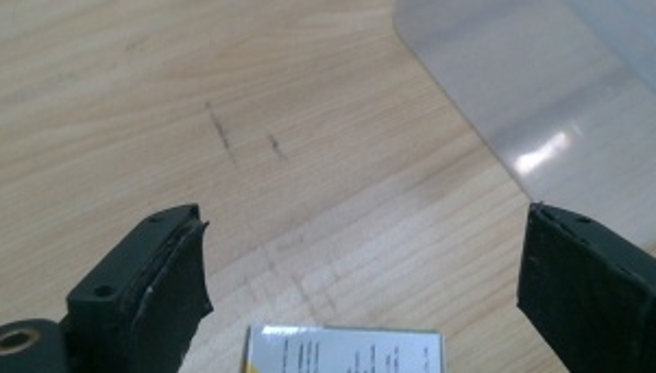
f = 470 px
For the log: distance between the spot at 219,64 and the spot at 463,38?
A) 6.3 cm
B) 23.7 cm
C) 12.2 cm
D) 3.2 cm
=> C
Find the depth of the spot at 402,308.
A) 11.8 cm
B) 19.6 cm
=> B
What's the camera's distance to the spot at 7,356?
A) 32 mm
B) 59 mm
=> B
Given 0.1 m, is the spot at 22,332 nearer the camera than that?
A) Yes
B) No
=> A
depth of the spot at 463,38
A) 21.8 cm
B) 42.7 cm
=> A
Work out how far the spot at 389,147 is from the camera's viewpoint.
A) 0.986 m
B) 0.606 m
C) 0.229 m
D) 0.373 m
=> C
